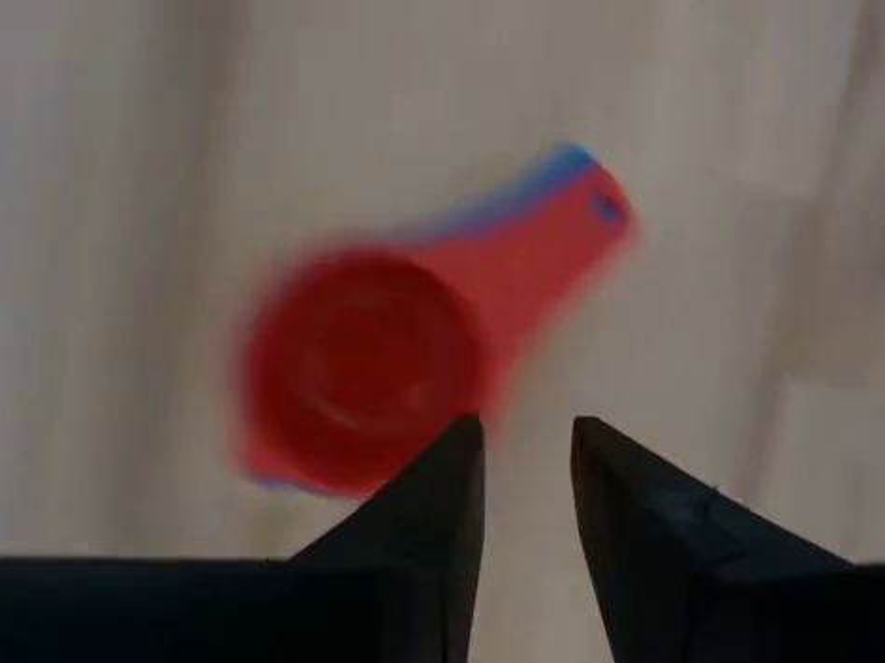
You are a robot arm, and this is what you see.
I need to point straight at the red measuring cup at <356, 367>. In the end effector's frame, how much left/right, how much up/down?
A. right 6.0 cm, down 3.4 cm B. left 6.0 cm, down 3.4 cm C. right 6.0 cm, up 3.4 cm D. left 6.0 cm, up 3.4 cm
B

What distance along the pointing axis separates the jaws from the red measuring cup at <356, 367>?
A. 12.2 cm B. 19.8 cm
A

